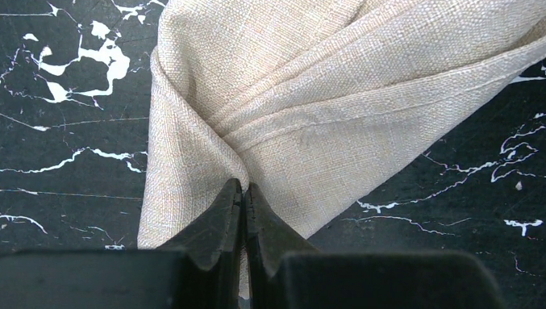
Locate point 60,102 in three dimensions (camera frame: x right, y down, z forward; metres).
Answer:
(-0.094, -0.023, 0.146)

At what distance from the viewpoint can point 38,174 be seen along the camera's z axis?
156 millimetres

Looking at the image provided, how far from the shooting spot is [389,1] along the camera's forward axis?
117mm

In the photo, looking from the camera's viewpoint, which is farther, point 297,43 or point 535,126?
point 535,126

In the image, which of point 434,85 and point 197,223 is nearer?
point 197,223

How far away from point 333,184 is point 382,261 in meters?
0.114

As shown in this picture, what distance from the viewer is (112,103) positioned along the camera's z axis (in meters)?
0.146

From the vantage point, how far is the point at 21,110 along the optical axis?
0.147 meters

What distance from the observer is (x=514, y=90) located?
0.479 ft

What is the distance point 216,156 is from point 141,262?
0.106m

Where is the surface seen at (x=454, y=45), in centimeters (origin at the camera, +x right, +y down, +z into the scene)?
(6.0, -3.6, 11.8)

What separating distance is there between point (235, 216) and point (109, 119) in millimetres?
83

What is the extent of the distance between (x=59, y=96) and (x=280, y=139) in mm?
98

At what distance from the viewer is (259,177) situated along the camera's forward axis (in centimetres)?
14.7

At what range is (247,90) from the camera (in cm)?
13.5

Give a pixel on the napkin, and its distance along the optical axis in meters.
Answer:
(317, 55), 0.125 meters

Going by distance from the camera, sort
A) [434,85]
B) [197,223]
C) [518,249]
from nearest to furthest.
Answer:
[197,223], [434,85], [518,249]

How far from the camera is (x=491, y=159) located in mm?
155
